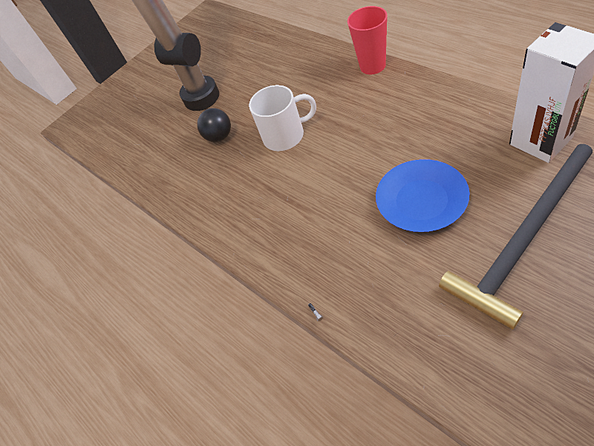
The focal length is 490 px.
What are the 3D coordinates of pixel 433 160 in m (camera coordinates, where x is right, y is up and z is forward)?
(0.228, 0.104, 0.819)

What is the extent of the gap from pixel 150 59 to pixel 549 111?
92.7cm

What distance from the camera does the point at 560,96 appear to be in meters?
0.685

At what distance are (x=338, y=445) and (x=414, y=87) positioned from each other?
0.913 meters

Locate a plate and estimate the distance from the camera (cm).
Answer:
(422,195), 80.2 cm

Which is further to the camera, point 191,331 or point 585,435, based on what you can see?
point 191,331

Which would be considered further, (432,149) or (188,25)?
(188,25)

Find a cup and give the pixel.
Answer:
(369, 39)

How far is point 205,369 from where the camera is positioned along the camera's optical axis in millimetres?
1481

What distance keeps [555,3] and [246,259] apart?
197.8 cm

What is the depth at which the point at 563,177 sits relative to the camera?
73.8 centimetres

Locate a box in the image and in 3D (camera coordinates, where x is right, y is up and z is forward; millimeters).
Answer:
[552, 91], at (360, 186, 688)

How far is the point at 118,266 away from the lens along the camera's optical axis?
5.862ft

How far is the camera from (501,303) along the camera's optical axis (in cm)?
65.0

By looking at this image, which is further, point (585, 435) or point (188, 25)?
point (188, 25)

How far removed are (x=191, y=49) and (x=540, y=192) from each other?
68.9cm

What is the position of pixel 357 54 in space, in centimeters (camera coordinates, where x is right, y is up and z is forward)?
(12.1, 33.7, 98.0)

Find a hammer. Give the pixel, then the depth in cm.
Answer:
(515, 248), 69.0 cm

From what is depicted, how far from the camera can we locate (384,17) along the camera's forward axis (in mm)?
939

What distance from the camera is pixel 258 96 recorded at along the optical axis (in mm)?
917

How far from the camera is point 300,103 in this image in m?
1.004
